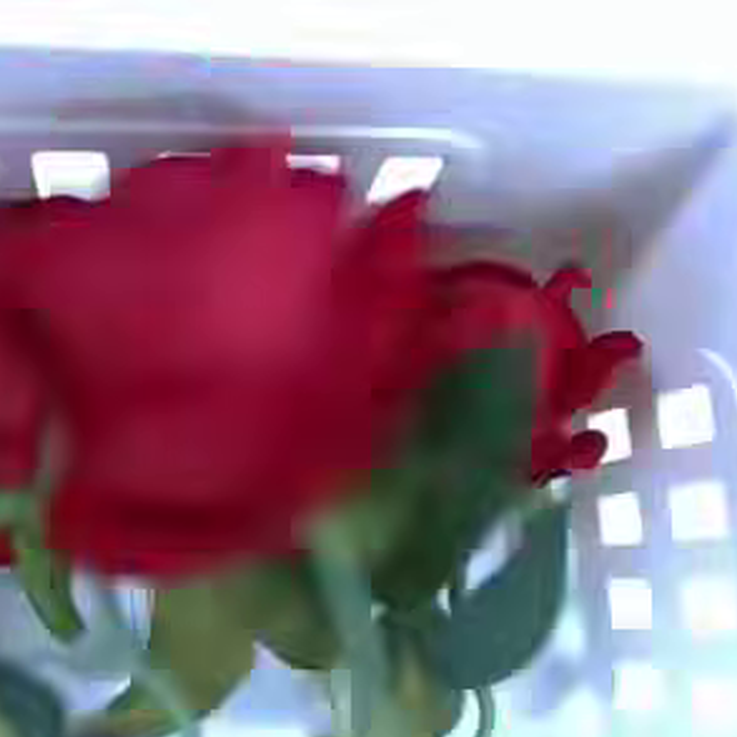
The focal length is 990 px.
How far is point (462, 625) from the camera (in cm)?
24.7
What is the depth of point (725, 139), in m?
0.222
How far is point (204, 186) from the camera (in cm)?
16.5
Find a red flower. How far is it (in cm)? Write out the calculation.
Position in the image: (214, 359)
Edge pixels: (205, 159), (262, 551)
Span in the image = √((262 − 205)² + (551 − 159)²) = 396 px
Physical span ≈ 6.8 cm
Distance = focal length × physical span / span in the image = 990 × 6.8 / 396 = 17.0 cm
